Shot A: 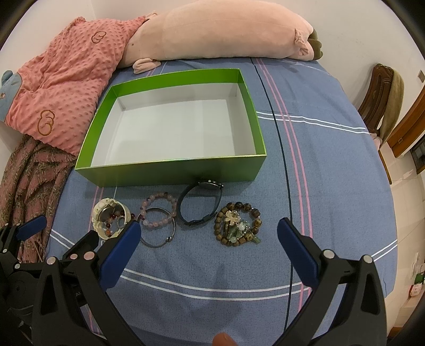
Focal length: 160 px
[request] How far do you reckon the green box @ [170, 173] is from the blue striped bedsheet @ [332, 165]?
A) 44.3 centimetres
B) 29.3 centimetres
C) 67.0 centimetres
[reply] B
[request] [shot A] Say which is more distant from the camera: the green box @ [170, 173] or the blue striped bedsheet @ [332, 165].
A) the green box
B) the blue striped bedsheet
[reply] B
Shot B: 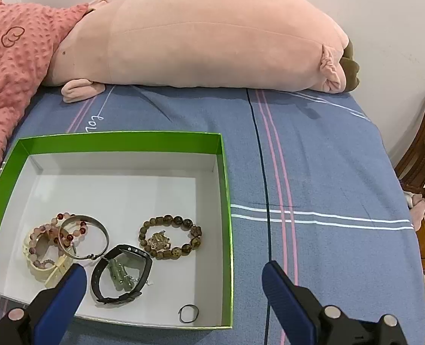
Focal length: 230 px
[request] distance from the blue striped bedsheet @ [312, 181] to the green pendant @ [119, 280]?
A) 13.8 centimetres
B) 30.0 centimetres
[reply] B
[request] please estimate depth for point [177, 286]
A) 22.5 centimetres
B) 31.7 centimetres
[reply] A
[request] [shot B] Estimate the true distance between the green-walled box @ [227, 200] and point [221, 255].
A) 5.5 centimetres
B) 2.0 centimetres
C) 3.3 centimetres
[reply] A
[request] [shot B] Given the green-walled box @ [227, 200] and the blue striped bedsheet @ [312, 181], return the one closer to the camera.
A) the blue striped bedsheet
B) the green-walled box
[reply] B
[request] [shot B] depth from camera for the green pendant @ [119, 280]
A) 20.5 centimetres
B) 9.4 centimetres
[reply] A
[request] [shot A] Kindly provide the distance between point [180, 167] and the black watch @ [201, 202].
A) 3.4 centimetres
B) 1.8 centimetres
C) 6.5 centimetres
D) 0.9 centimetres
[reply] C
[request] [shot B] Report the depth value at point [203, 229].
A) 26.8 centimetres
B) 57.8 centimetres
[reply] A
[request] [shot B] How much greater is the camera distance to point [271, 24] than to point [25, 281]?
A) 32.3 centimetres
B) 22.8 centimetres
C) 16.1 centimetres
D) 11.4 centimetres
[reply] C
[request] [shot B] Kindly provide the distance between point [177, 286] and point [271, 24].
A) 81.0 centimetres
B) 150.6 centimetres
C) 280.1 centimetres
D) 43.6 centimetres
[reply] D
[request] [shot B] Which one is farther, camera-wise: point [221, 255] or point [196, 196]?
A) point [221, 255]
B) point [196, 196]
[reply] B
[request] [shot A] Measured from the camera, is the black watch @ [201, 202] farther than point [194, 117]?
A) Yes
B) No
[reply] B
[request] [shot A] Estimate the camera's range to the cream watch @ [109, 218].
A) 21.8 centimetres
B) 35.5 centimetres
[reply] A
